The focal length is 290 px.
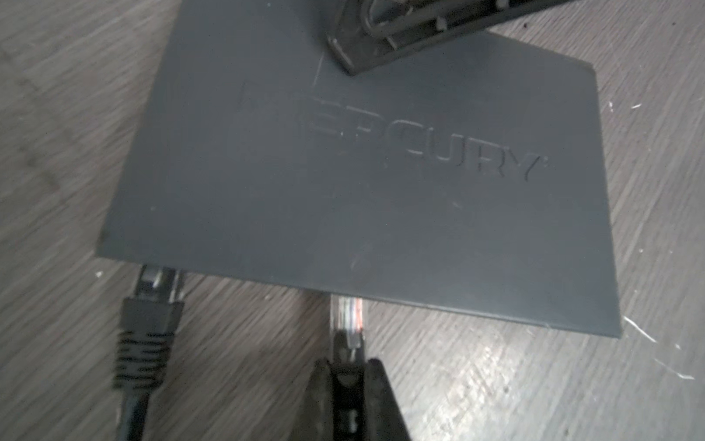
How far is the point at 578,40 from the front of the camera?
0.546ft

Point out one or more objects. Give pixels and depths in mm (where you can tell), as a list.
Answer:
- switch (368, 177): 100 mm
- clear plug (349, 318)
- black plug (149, 305): 81 mm

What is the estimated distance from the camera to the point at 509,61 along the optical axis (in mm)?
124

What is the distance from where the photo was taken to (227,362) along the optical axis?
0.095 m

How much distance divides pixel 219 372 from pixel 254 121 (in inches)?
3.02

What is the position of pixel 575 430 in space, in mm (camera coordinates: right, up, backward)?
(86, -75, -118)

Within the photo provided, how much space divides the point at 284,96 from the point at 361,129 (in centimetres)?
2.8

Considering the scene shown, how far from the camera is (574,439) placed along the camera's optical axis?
0.117 metres

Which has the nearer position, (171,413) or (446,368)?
(171,413)

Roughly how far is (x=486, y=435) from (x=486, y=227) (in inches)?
2.78

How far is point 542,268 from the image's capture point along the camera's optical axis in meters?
0.106

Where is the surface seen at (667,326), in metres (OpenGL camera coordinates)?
(0.142, -0.045, -0.138)

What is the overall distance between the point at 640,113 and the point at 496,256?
5.56 inches

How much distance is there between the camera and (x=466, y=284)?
0.098 metres

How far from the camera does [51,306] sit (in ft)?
0.289

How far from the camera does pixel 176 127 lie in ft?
0.287
